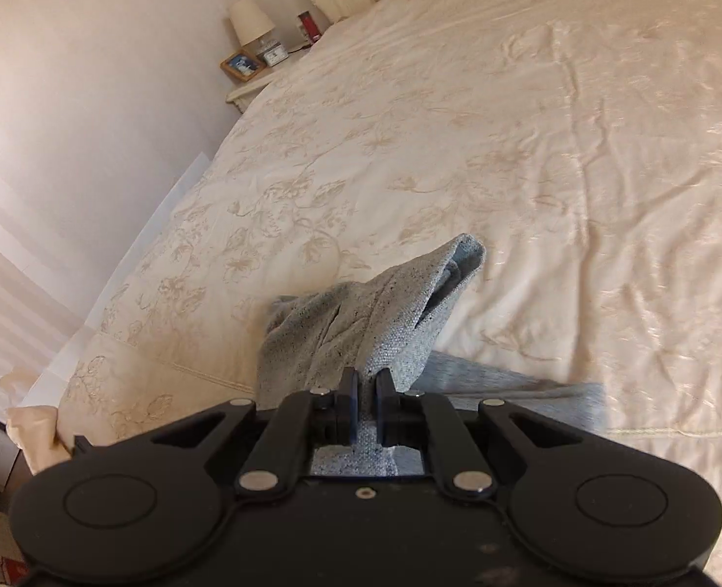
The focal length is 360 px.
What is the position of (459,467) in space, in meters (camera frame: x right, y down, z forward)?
(0.018, 0.032, 0.061)

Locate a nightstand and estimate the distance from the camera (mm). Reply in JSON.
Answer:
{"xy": [247, 90], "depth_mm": 1558}

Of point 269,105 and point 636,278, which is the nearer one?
point 636,278

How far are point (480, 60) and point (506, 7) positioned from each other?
40.2cm

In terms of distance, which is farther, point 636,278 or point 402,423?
point 636,278

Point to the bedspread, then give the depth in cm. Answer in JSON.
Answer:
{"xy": [504, 136], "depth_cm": 41.8}

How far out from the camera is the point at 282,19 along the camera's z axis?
4.987ft

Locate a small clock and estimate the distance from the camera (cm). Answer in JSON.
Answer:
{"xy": [274, 53], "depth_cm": 152.1}

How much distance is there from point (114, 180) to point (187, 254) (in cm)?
101.8

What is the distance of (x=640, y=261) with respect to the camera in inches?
10.11

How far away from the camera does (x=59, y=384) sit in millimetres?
1046

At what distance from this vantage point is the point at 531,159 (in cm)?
37.5

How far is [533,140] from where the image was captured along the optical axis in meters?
0.391

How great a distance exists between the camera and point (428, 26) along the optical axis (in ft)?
2.718

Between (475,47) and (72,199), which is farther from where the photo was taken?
(72,199)

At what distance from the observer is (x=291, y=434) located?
0.241 ft

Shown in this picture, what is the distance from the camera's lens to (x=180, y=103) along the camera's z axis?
4.682 ft

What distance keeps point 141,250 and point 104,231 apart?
0.633ft

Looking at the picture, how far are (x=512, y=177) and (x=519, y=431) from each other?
36.9 cm

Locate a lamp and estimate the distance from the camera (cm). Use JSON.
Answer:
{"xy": [250, 21], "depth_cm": 143.9}

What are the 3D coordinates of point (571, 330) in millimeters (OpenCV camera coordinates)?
(171, 30, 261)
